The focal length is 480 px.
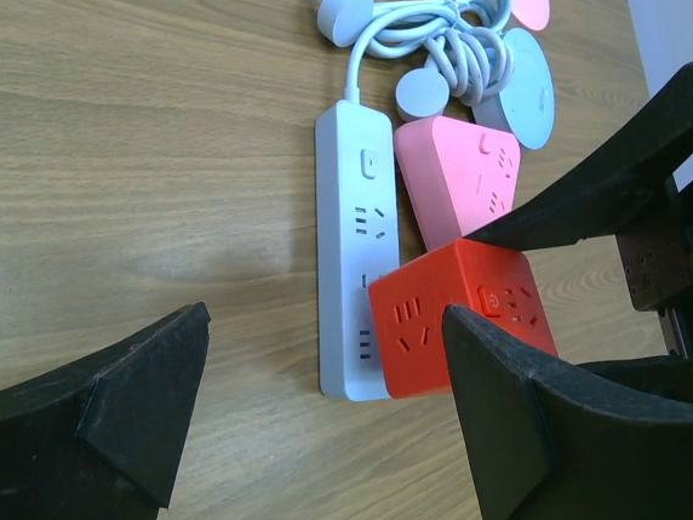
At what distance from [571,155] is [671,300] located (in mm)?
351

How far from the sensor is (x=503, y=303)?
0.684 ft

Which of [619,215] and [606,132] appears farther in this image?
[606,132]

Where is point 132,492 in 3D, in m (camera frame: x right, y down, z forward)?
(-0.044, 0.048, 0.096)

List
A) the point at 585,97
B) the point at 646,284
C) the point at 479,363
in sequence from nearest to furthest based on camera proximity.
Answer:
the point at 479,363 < the point at 646,284 < the point at 585,97

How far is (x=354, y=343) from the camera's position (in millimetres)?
256

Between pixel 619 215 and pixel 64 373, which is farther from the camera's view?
pixel 619 215

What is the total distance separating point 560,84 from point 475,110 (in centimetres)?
19.7

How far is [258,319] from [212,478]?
80 mm

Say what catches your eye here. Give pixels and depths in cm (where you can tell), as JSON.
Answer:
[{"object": "pale round disc", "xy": [522, 84], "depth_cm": 39.3}, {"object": "coiled white cable", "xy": [425, 35]}, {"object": "red cube plug", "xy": [419, 315], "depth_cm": 21.8}, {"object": "pink triangular socket", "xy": [454, 176], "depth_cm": 30.4}]

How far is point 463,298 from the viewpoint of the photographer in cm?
20.0

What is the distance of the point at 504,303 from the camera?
8.24 inches

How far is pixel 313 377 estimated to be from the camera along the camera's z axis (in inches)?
10.55

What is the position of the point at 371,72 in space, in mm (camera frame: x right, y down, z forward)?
(18, -134, 339)

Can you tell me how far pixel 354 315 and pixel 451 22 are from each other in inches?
9.70

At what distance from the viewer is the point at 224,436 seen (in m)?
0.232

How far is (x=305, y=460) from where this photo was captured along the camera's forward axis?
0.842ft

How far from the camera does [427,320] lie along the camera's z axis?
215 mm
